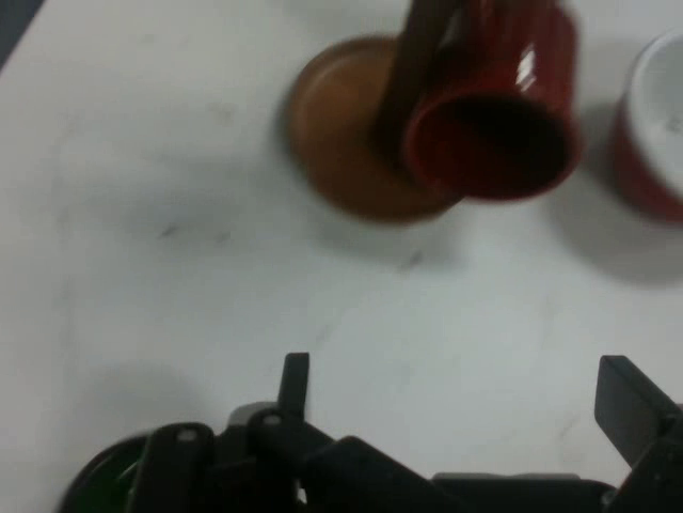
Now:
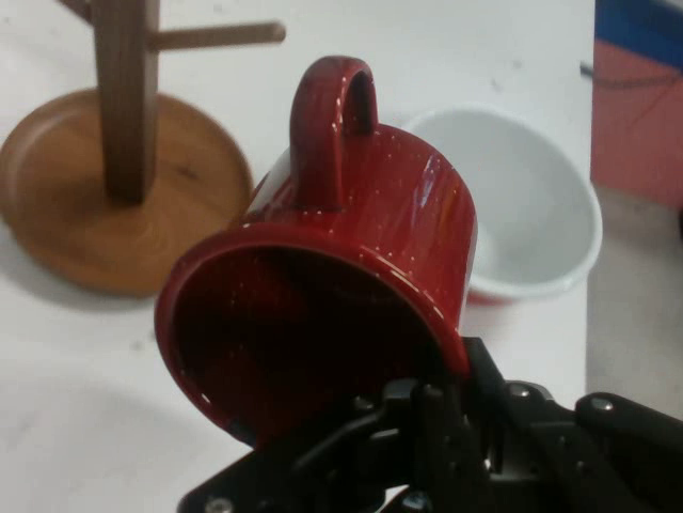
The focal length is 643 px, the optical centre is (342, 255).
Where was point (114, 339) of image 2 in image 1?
[385, 259]
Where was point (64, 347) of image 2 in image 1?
[349, 266]
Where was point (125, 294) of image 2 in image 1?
[391, 222]
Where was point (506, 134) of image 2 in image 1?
out of view
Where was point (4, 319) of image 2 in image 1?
[301, 243]
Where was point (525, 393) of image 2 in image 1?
on the gripper
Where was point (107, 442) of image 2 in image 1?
[392, 342]
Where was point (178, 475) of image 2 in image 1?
[450, 369]
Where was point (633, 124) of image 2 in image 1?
out of view
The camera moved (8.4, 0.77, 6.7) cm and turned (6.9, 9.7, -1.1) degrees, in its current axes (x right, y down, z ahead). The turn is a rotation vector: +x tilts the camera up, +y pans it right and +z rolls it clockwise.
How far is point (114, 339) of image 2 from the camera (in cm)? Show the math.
In image 1: (385, 259)
Lens distortion: small
Corrected for the turn = (385, 259) rotated by (-6.9, -9.7, 1.1) degrees = (275, 337)
Parallax in x = 275 - 114 = 161 px
Pixels from centre = 275 - 342 = -67 px
Depth = (focal length × move right - pixels from centre × move ahead) / parallax = (643 × 8.4 - (-67) × 6.7) / 161 = (5401.2 - (-448.9)) / 161 = 5850.1 / 161 = 36.3 cm
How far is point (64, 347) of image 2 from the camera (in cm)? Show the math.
In image 1: (349, 266)
Lens distortion: small
Corrected for the turn = (349, 266) rotated by (-6.9, -9.7, 1.1) degrees = (238, 344)
Parallax in x = 238 - 64 = 174 px
Pixels from centre = 238 - 342 = -104 px
Depth = (focal length × move right - pixels from centre × move ahead) / parallax = (643 × 8.4 - (-104) × 6.7) / 174 = (5401.2 - (-696.8)) / 174 = 6098 / 174 = 35.0 cm
